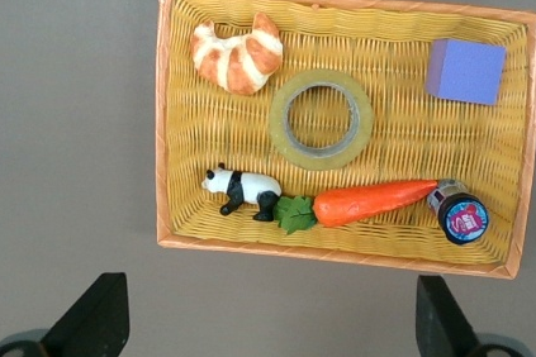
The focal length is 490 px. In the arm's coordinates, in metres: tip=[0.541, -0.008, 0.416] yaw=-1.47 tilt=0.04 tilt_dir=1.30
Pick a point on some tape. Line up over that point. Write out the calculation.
Tape: at (280, 120)
Going straight down, the gripper lands at: (305, 149)
Error right in the image ~ -0.027 m
Error up in the image ~ 0.034 m
Image right, in the arm's axes = (cos(yaw), sin(yaw)) = (cos(-1.47), sin(-1.47)) = (0.101, -0.995)
Image up, in the arm's axes = (-sin(yaw), cos(yaw)) = (0.995, 0.101)
Move = error right * image right + error up * image up = -0.027 * (0.101, -0.995) + 0.034 * (0.995, 0.101) = (0.031, 0.030) m
New position = tip + move = (0.541, -0.008) + (0.031, 0.030) = (0.572, 0.022) m
Length of the move = sqrt(0.031**2 + 0.030**2) = 0.043 m
Lined up before moving (within 0.02 m)? 0.043 >= 0.02, so no
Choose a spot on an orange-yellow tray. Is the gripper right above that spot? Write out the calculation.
Orange-yellow tray: at (401, 142)
Going straight down, the gripper lands at: (305, 149)
Error right in the image ~ 0.111 m
Error up in the image ~ 0.002 m
Image right, in the arm's axes = (cos(yaw), sin(yaw)) = (cos(-1.47), sin(-1.47)) = (0.101, -0.995)
Image up, in the arm's axes = (-sin(yaw), cos(yaw)) = (0.995, 0.101)
Move = error right * image right + error up * image up = 0.111 * (0.101, -0.995) + 0.002 * (0.995, 0.101) = (0.013, -0.110) m
New position = tip + move = (0.541, -0.008) + (0.013, -0.110) = (0.554, -0.118) m
Length of the move = sqrt(0.013**2 + (-0.110)**2) = 0.111 m
Lined up (within 0.02 m)? 0.111 >= 0.02, so no
